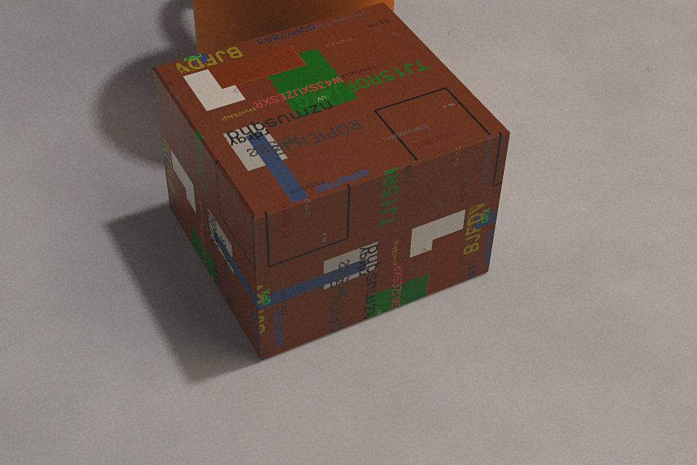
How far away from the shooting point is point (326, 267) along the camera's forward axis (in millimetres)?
325

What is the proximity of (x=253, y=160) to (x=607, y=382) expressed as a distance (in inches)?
4.94

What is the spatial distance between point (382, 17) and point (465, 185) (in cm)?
6.9

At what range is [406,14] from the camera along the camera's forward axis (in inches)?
18.62

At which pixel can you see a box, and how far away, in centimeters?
(329,173), 31.0 centimeters

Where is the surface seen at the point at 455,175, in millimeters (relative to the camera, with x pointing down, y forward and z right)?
(-17, 326, 31)

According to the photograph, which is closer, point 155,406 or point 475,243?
point 155,406

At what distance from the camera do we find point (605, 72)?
44.7cm

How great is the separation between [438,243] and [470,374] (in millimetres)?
41

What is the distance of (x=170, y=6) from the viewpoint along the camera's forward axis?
18.66 inches

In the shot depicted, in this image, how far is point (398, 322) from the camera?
352mm

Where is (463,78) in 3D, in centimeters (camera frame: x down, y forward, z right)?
(-6.1, 44.2, 4.6)

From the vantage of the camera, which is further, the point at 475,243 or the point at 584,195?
the point at 584,195

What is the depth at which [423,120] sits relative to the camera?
327 mm

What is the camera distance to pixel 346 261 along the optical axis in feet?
1.075

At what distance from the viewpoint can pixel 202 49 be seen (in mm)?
402

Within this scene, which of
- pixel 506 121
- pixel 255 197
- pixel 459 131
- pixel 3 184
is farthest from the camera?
pixel 506 121

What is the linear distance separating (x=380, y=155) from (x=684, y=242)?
126mm
